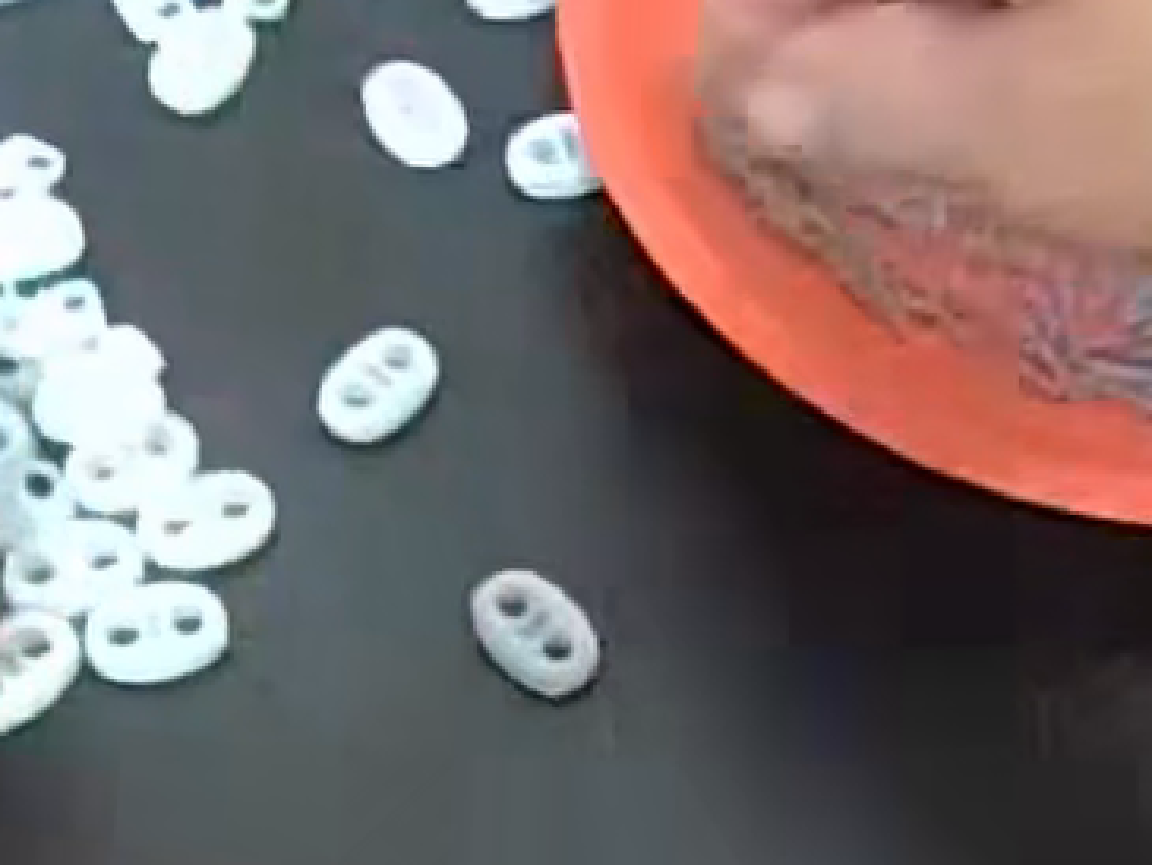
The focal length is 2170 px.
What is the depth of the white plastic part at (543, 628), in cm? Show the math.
Opposite edges: (480, 580), (589, 688)
Real span ≈ 2.4 cm
Apparent span = √((589 − 480)² + (688 − 580)²) = 153 px
Distance from the camera = focal length × real span ÷ apparent span = 2170 × 2.4 ÷ 153 = 34.0 cm
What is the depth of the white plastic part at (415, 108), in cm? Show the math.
Opposite edges: (363, 114), (467, 115)
Real span ≈ 1.9 cm
Apparent span = √((467 − 363)² + (115 − 114)²) = 104 px
Distance from the camera = focal length × real span ÷ apparent span = 2170 × 1.9 ÷ 104 = 39.6 cm
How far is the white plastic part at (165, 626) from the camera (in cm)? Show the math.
Opposite edges: (82, 635), (230, 635)
Real span ≈ 2.4 cm
Apparent span = 230 − 82 = 148 px
Distance from the camera = focal length × real span ÷ apparent span = 2170 × 2.4 ÷ 148 = 35.2 cm
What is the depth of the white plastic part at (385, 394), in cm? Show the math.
Opposite edges: (318, 385), (439, 385)
Real span ≈ 2.0 cm
Apparent span = 439 − 318 = 121 px
Distance from the camera = focal length × real span ÷ apparent span = 2170 × 2.0 ÷ 121 = 35.9 cm
